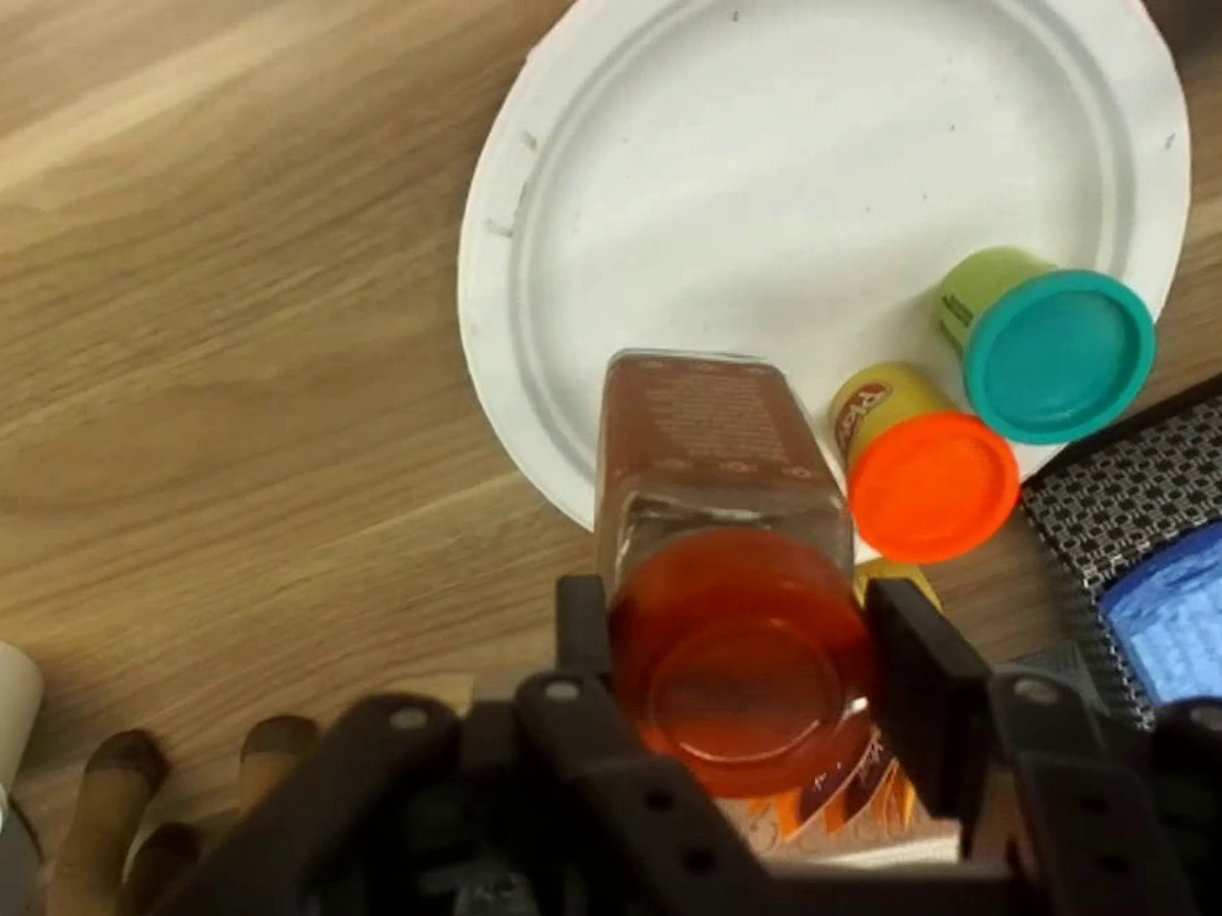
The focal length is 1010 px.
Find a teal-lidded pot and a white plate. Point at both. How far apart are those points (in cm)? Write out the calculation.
Teal-lidded pot: at (1050, 329), depth: about 28.5 cm
White plate: at (762, 156), depth: about 30.3 cm
Offset across the image: about 9.5 cm
Depth offset = 30.3 - 28.5 = 1.8 cm
Total distance = sqrt(offset across the image^2 + depth offset^2) = sqrt(9.5^2 + 1.8^2) = 9.7 cm
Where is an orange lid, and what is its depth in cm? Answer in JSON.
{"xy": [933, 484], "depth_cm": 30.8}
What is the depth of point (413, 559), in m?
0.383
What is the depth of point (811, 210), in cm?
31.3
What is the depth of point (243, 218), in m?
0.309
